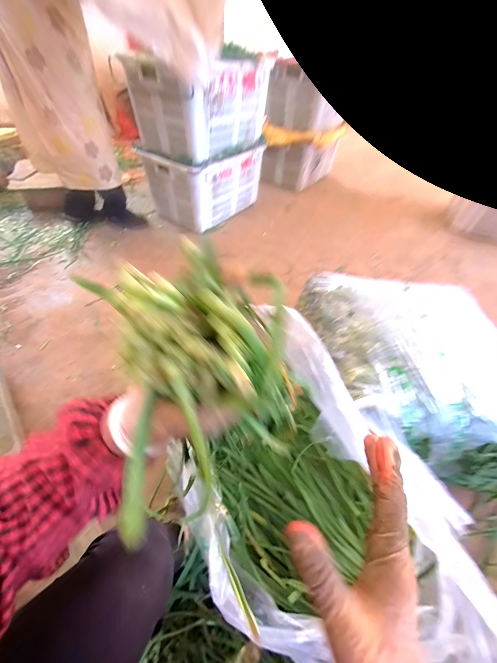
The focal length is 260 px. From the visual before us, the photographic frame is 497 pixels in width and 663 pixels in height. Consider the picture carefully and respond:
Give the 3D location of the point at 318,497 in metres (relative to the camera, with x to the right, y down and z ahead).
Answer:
(0.136, 0.324, 0.511)

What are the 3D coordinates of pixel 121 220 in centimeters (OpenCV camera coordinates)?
(-74.3, -64.7, 153.5)

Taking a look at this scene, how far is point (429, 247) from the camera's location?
4.957 ft

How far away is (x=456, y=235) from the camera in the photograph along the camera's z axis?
1.652 metres

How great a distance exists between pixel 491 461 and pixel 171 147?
5.384 ft

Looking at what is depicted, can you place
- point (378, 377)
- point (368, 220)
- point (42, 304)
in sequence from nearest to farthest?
1. point (378, 377)
2. point (42, 304)
3. point (368, 220)

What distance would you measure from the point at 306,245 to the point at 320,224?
0.851 ft

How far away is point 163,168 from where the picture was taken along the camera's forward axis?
52.43 inches

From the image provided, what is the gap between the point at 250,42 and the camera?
1276mm

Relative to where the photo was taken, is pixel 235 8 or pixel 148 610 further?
pixel 235 8

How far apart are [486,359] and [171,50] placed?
134.0 cm

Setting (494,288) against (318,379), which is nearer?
(318,379)

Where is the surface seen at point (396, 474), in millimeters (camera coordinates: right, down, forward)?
(119, 116, 212)

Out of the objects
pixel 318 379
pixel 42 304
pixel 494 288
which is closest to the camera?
pixel 318 379

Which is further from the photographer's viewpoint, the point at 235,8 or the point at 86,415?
the point at 235,8

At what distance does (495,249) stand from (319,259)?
1141 millimetres

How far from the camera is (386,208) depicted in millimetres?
1801

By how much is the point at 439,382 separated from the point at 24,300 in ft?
4.874

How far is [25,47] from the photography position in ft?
2.957

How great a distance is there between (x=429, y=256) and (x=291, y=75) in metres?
1.295

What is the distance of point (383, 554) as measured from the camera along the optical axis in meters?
0.184

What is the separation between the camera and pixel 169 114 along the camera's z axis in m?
1.152

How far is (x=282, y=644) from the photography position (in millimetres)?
353
